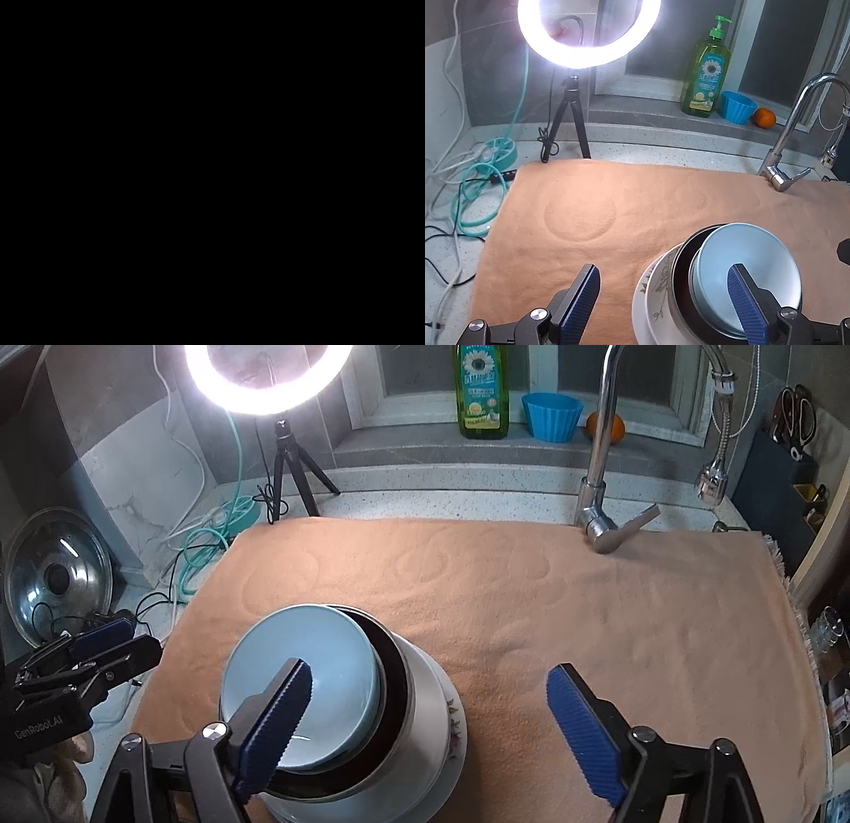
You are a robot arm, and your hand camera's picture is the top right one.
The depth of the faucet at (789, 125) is 42.2 cm.
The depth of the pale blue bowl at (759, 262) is 18.0 cm.
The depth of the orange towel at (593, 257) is 29.8 cm.
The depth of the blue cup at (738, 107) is 57.5 cm.
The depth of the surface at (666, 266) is 25.2 cm.
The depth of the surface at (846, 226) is 40.1 cm.
